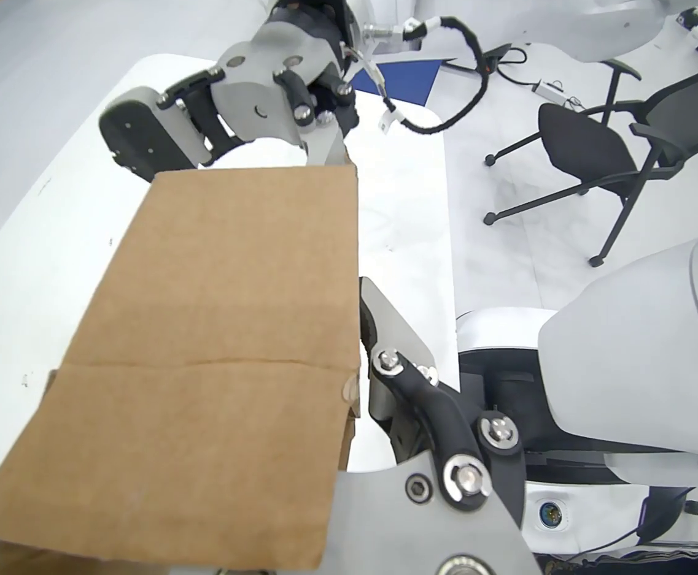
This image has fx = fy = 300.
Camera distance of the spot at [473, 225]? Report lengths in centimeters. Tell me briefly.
About 138.9 cm.

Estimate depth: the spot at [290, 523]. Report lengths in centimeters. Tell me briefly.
It's 5.1 cm away.

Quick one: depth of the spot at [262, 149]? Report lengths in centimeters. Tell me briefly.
Estimated at 46.7 cm.

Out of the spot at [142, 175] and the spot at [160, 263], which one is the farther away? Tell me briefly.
That would be the spot at [142, 175].

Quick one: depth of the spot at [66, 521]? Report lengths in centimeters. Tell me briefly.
It's about 4.9 cm away.

